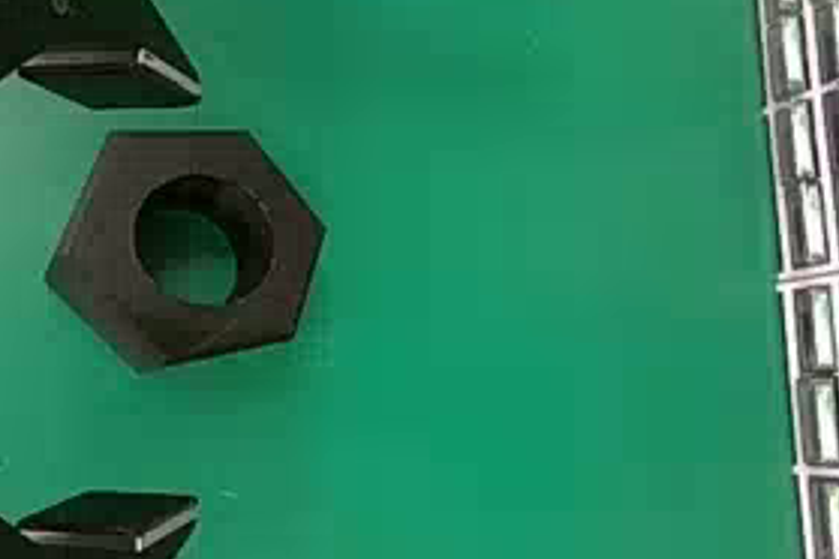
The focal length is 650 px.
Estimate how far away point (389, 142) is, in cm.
35.8
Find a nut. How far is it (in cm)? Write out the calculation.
Location: (281, 235)
Opposite edges: (183, 133), (183, 362)
Apparent size = 362 − 133 = 229 px
Real size ≈ 8.5 cm
Depth = focal length × real size / apparent size = 650 × 8.5 / 229 = 24.1 cm
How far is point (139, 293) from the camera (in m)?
0.226
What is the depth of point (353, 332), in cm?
33.0
